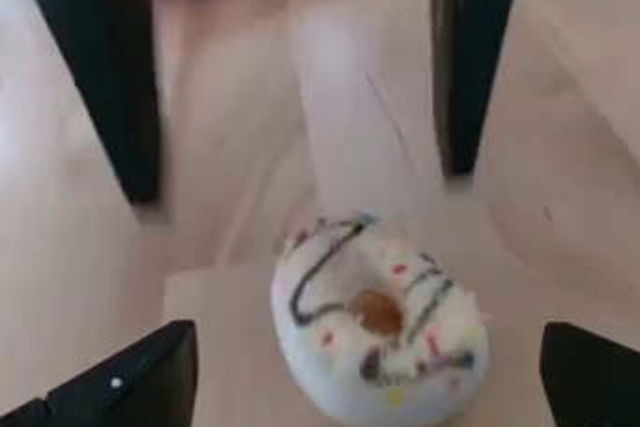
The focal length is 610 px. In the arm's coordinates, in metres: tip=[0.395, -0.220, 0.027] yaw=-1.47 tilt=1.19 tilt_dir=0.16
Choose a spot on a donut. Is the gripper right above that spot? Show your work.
Donut: pixel (378, 324)
Where the gripper would land: (375, 355)
Offset right in the picture ≈ 0.002 m
Offset up in the picture ≈ 0.008 m
Picture right, in the arm's axes = (cos(yaw), sin(yaw)) = (cos(-1.47), sin(-1.47)) = (0.101, -0.995)
Picture up, in the arm's axes = (-sin(yaw), cos(yaw)) = (0.995, 0.101)
Move = offset right × picture right + offset up × picture up = 0.002 × (0.101, -0.995) + 0.008 × (0.995, 0.101) = (0.008, -0.001) m
Goal = tip + move = (0.395, -0.220) + (0.008, -0.001) = (0.403, -0.221) m
Distance to move = √(0.008² + (-0.001)²) = 0.008 m
Lined up (within 0.02 m)? 0.008 < 0.02, so yes
